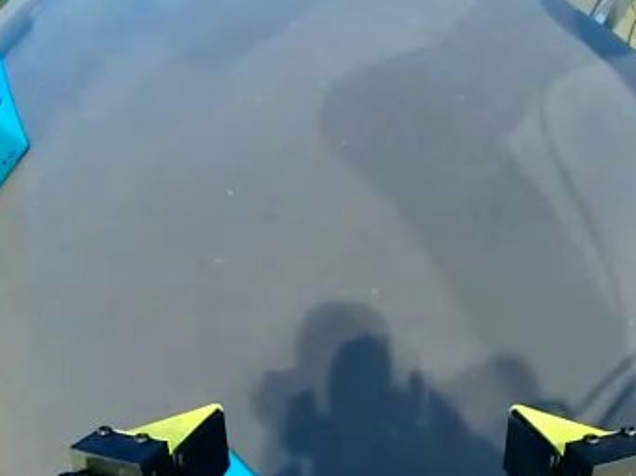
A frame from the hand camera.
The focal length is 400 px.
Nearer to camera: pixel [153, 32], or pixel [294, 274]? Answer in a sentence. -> Comparing pixel [153, 32] and pixel [294, 274], the smaller distance from the camera belongs to pixel [294, 274].
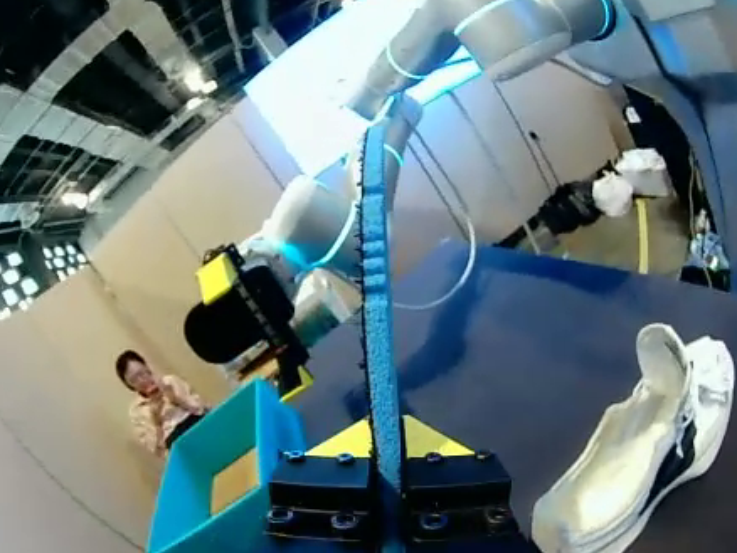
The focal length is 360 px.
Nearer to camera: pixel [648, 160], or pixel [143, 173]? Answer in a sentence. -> Comparing pixel [648, 160] and pixel [143, 173], the smaller distance from the camera belongs to pixel [648, 160].
